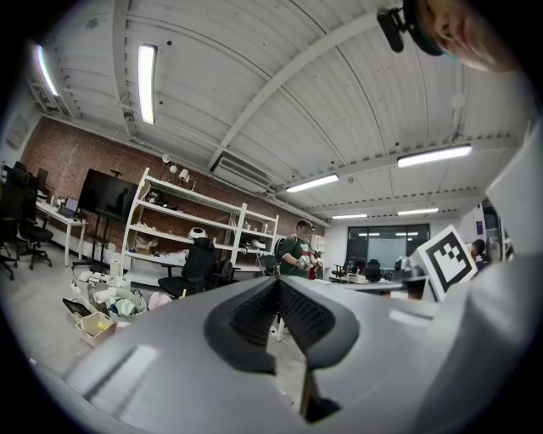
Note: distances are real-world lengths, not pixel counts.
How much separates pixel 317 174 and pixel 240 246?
231.9 centimetres

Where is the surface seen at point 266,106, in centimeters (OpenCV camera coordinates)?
(-8.4, -140.3, 133.6)

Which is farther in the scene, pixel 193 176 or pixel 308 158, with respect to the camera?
pixel 193 176

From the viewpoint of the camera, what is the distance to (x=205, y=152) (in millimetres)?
2405

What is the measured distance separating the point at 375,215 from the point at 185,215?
6.09 m

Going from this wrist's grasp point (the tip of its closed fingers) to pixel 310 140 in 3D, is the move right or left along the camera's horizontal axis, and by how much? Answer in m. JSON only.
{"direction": "right", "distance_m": 0.576}

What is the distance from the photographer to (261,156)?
7.815ft

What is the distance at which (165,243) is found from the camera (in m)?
2.02

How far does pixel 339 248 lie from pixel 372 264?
5.184ft

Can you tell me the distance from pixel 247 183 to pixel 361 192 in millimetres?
2922

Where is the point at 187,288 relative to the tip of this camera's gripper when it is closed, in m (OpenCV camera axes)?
(-1.128, 0.894, 1.234)

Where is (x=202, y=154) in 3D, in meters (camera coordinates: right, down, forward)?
(-1.598, -1.383, 2.502)

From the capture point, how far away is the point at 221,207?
264.2 centimetres

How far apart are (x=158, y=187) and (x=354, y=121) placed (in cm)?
338.2

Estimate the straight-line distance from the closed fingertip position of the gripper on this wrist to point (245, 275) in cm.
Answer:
337.5

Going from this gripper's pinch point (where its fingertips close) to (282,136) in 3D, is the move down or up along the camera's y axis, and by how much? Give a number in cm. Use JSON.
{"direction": "up", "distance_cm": 130.1}

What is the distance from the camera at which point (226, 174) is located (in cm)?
266.1

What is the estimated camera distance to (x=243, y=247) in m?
2.71

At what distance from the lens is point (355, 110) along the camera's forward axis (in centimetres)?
110.8

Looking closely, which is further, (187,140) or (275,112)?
(187,140)

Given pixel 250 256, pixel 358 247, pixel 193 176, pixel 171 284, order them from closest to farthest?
pixel 171 284
pixel 193 176
pixel 250 256
pixel 358 247

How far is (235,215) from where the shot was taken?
3070 mm

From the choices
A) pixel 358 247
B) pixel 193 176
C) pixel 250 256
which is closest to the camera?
pixel 193 176

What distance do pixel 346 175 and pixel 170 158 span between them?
3586 millimetres

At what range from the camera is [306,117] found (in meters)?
1.40

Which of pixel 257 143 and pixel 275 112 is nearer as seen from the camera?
pixel 275 112

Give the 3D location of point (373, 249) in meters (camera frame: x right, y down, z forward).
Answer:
(4.163, 1.404, 4.427)
